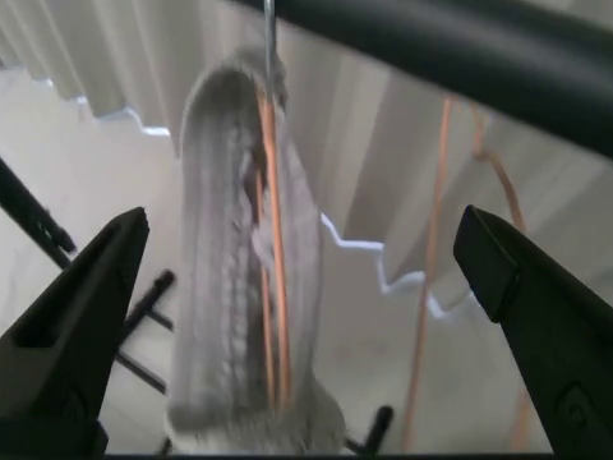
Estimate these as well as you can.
**Question:** Tell me the distance from the viewpoint to pixel column 75, row 60. Give it in mm.
**Answer:** about 1262 mm

**Question:** camera distance: pixel column 5, row 70 less than pixel column 404, row 265?
**Answer:** no

**Question:** Pixel column 446, row 398 is how far from the camera (mm)?
**Answer:** about 1113 mm

**Question:** How distant is pixel column 5, row 70 from pixel column 404, row 265 (mm)?
**Answer:** about 1721 mm

**Question:** Quick one: depth of pixel column 456, row 391 (mm)?
**Answer:** about 1124 mm

**Question:** Work out how far pixel column 181, row 50 is from the camera's viewpoint. Give it in mm.
**Answer:** about 1059 mm

**Question:** I'd like to know the distance between pixel column 456, row 391 and pixel column 181, row 50. Give it in mm.
**Answer:** about 1160 mm

